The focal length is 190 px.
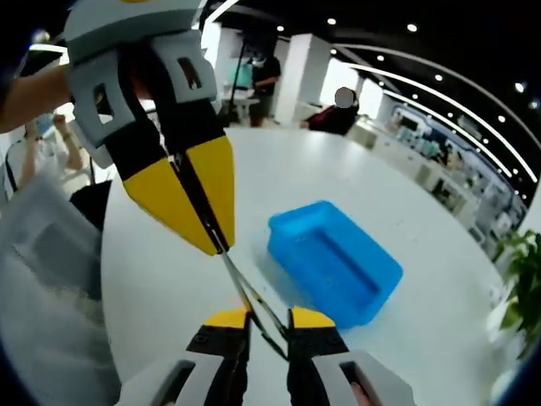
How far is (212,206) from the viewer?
0.08 meters

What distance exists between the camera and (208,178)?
0.254 ft

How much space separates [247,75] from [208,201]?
2021 millimetres

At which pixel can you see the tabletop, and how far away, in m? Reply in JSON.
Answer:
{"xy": [160, 283], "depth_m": 0.186}

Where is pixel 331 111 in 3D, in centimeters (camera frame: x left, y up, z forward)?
(-55.7, 84.6, 150.2)

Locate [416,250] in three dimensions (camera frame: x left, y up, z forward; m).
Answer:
(-0.343, -0.104, 0.329)

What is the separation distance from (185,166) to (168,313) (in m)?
0.18

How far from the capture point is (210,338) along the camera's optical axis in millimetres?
63

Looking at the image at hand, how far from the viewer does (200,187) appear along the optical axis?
0.252ft

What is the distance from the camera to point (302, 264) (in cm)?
20.8

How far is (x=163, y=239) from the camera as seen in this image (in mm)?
241

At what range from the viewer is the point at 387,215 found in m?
0.42

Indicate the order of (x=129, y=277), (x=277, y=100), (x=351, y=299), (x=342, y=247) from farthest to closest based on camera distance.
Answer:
(x=277, y=100) → (x=342, y=247) → (x=351, y=299) → (x=129, y=277)

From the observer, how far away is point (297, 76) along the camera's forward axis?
2827 mm

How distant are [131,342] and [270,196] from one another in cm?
34.5

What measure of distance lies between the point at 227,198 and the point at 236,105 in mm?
2237

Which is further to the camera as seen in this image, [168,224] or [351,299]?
[351,299]
